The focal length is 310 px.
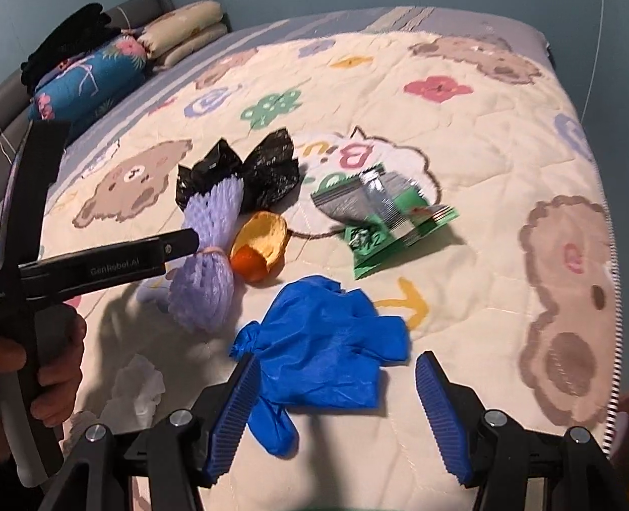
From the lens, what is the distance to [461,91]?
1.028 ft

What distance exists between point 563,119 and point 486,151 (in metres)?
0.164

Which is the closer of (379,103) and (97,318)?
(97,318)

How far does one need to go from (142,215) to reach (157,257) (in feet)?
0.735

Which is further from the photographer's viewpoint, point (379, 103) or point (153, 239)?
point (379, 103)

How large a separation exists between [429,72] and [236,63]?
0.482 m

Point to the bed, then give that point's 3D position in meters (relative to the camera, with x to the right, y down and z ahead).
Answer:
(514,162), at (0.175, -0.087, 0.225)

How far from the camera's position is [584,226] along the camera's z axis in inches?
6.75

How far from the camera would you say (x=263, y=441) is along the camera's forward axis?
5.48 inches

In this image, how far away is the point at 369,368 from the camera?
14.6 centimetres

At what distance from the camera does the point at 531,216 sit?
0.186 meters

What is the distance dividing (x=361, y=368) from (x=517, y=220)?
0.505 feet

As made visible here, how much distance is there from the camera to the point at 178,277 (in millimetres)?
201

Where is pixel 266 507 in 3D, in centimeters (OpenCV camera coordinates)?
(-2.9, 13.3, 12.3)

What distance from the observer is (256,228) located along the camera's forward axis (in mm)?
247

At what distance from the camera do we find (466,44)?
16.11 inches

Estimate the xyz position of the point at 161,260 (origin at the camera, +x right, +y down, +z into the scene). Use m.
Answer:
(-0.088, 0.002, 0.162)

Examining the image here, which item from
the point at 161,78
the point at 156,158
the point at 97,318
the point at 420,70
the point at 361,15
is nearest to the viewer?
the point at 97,318
